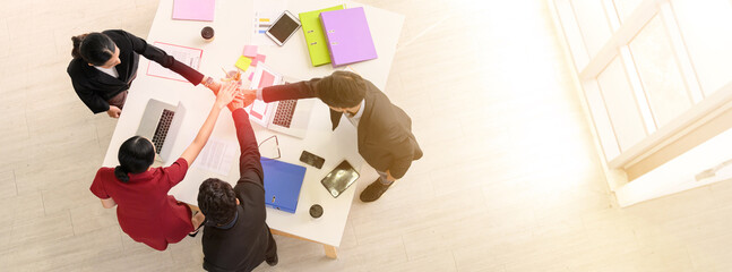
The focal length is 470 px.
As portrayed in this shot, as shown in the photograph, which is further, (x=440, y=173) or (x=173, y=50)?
(x=440, y=173)

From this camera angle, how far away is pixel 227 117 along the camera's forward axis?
8.96ft

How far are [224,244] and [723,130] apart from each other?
2806mm

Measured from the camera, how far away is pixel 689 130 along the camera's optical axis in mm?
2949

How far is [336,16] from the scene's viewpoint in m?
2.88

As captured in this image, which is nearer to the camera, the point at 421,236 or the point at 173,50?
the point at 173,50

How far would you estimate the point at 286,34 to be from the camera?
2891 mm

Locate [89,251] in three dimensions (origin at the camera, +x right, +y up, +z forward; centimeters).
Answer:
(-194, -81, 333)

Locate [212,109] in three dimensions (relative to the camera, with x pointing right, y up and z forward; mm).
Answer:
(-852, 147, 2629)

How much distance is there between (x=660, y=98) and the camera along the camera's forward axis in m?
3.13

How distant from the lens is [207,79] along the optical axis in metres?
2.72

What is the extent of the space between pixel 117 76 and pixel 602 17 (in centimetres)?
340

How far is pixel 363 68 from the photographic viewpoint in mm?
2889

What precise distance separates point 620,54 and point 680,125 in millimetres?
662

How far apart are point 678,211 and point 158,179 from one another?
3579 millimetres

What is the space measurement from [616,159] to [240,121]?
9.04ft

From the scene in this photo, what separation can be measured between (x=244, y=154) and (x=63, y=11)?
253 centimetres

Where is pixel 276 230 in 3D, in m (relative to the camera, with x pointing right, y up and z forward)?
(-0.50, -0.53, 2.66)

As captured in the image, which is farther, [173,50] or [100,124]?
[100,124]

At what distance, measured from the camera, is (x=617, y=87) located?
3.51 m

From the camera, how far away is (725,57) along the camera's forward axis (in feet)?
8.60
